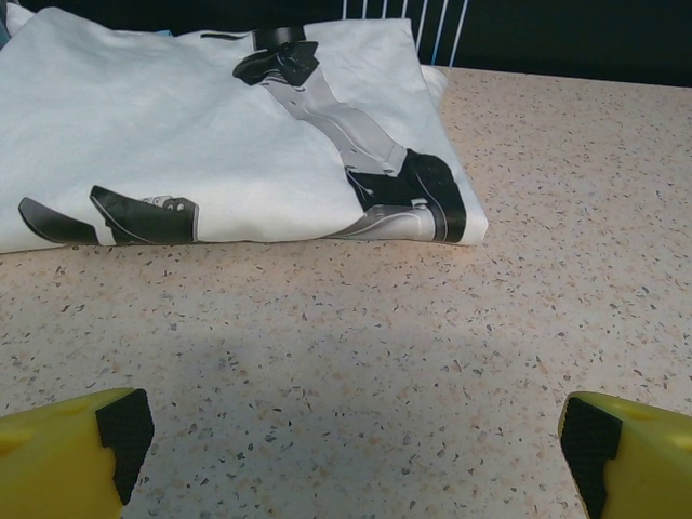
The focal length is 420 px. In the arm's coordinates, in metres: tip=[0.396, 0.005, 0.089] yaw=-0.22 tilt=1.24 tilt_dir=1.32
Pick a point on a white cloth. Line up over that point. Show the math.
White cloth: pixel (135, 114)
Spot straight below the gripper: (331, 505)
Offset right in the image ~ -0.120 m
Offset up in the image ~ 0.177 m
Image right, in the arm's axes = (cos(yaw), sin(yaw)) = (cos(-0.22), sin(-0.22)) = (0.976, -0.218)
Image up, in the arm's axes = (-sin(yaw), cos(yaw)) = (0.218, 0.976)
Move = offset right * image right + offset up * image up = -0.120 * (0.976, -0.218) + 0.177 * (0.218, 0.976) = (-0.079, 0.199) m
Target = tip + move = (0.396, 0.005) + (-0.079, 0.199) = (0.317, 0.204) m
Length of the move = sqrt((-0.079)**2 + 0.199**2) = 0.214 m
Lined up already (within 0.02 m)? 0.214 >= 0.02, so no
